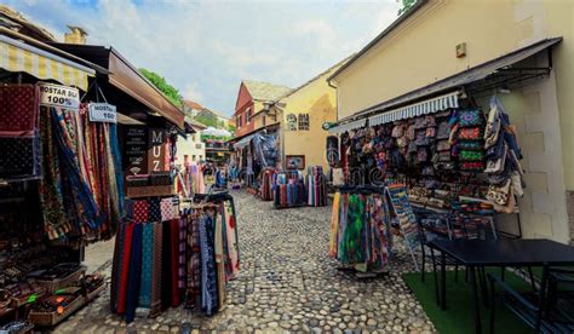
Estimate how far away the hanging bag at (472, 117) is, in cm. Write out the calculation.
Edges: (458, 118), (482, 118)
True span ≈ 37.2 cm
Span in the image = 482 − 458 = 24 px
Focal length ≈ 240 px
Depth = focal length × true span / span in the image = 240 × 37.2 / 24 = 372.0 cm
